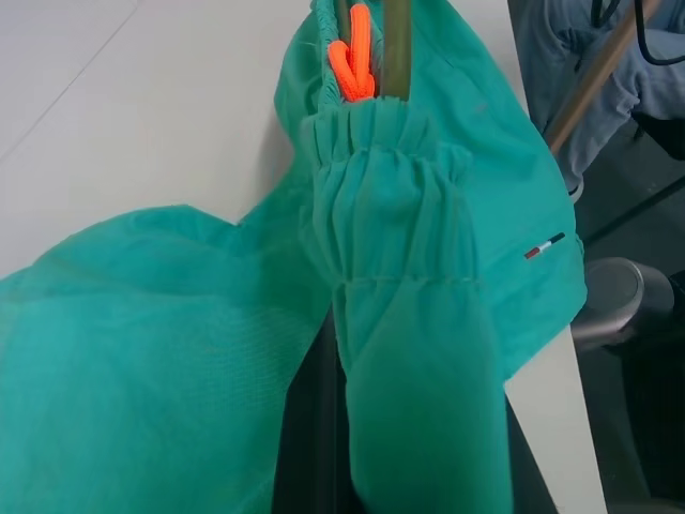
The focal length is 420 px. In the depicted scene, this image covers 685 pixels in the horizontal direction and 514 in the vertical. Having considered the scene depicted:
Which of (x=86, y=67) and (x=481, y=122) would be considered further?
(x=86, y=67)

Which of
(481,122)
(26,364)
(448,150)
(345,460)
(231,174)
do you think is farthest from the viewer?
(231,174)

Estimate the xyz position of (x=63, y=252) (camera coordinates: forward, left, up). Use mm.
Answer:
(191, 126, 4)

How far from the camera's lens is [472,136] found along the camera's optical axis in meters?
0.21

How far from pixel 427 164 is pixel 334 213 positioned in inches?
0.77

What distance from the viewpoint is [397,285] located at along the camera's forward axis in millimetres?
67

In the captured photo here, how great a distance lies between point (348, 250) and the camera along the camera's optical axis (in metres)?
0.07

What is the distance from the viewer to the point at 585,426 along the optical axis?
216 millimetres

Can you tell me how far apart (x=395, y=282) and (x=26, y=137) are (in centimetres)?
32.0

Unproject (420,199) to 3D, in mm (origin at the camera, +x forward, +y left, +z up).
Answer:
(72, -13, 10)

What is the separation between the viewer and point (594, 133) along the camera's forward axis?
40.52 inches

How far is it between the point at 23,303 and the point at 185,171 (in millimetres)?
134

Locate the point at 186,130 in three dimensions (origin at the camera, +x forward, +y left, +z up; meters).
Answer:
(0.302, 0.111, 0.094)

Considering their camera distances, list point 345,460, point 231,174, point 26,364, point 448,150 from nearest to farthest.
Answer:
point 345,460, point 448,150, point 26,364, point 231,174

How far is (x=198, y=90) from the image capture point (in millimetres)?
331

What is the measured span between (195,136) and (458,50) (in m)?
0.18

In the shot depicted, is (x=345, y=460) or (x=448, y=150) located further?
(x=448, y=150)

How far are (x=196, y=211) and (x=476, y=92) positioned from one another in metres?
0.16

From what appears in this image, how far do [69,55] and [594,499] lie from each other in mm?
464

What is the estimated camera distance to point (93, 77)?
12.87 inches

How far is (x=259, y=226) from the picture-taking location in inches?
8.18

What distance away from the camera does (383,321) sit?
0.209 ft

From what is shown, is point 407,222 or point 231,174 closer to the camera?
point 407,222
